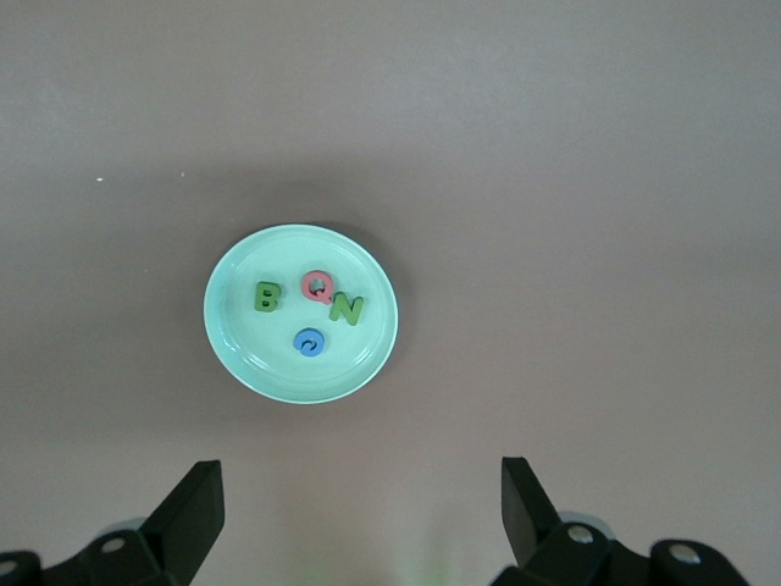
The gripper is lined up with the plate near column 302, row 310 once it moves 83mm left and 3mm up.
In the gripper's forward direction, the gap from the tips to the plate measures 345mm.
